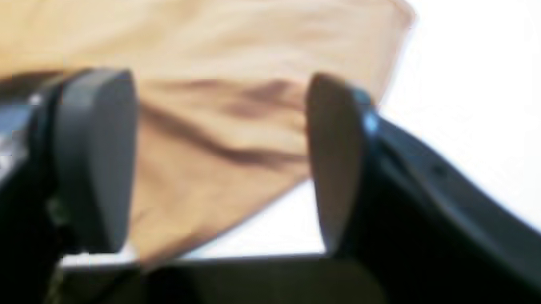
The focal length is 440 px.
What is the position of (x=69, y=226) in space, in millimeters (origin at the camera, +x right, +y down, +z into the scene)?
(-40, 15, 84)

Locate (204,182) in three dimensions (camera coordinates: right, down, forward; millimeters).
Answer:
(-36, 16, 231)

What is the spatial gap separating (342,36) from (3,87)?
0.216 m

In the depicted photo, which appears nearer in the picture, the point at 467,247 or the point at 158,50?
the point at 467,247

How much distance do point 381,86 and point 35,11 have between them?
23.7cm

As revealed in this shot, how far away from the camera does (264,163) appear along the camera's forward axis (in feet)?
0.780

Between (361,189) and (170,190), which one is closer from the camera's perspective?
(361,189)

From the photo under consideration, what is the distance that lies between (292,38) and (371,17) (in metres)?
0.056

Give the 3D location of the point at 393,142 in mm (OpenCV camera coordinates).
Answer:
(23, -2, 86)

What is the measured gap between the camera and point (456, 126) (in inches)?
10.07

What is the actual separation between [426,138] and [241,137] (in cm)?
10.1

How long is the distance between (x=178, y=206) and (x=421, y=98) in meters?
0.152

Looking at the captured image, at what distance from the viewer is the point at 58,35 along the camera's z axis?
276mm

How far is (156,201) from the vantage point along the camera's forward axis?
0.224 m

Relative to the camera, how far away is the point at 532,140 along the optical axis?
0.824ft

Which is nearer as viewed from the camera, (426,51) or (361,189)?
(361,189)

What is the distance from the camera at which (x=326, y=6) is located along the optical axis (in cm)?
30.0

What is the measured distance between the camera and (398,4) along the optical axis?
0.302 metres

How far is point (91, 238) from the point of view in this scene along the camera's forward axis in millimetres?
87

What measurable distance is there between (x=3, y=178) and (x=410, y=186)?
0.069 meters

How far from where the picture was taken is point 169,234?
0.216 metres
